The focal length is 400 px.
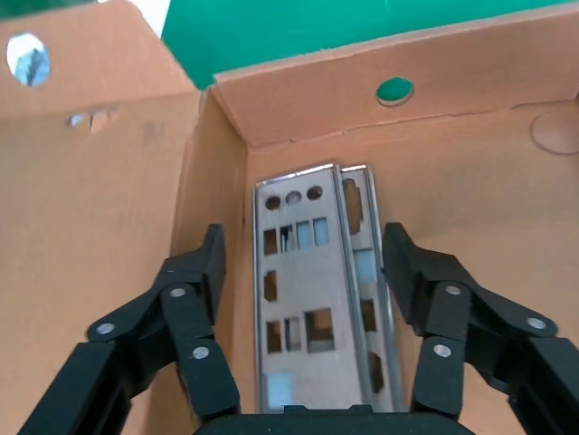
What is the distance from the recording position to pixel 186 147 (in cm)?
17.0

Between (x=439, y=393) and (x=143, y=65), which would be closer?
(x=439, y=393)

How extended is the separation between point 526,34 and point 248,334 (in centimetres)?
17.6

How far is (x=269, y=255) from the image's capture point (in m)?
0.190

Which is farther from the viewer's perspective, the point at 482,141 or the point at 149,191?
the point at 482,141

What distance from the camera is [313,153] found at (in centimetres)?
21.5

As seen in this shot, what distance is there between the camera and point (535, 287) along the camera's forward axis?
0.528 ft

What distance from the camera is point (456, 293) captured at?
113mm

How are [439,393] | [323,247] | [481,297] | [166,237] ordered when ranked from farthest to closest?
1. [323,247]
2. [166,237]
3. [481,297]
4. [439,393]

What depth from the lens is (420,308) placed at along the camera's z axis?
126 mm

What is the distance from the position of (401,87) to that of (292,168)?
0.068 m

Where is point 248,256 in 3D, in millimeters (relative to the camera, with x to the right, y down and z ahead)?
(-21, 20, 195)

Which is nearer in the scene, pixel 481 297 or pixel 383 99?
pixel 481 297

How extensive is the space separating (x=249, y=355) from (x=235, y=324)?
1.6 centimetres

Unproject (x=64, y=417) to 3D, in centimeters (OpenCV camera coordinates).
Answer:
(-4.3, 3.8, 7.3)

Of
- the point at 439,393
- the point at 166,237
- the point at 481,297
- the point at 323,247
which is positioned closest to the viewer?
the point at 439,393

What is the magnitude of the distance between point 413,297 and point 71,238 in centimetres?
13.4

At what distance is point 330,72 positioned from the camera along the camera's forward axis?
184mm

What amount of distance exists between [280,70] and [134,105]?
73 mm

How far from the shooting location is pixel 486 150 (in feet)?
0.633

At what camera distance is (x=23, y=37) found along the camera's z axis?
7.54 inches

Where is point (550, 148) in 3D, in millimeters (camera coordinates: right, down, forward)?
(121, -32, 186)
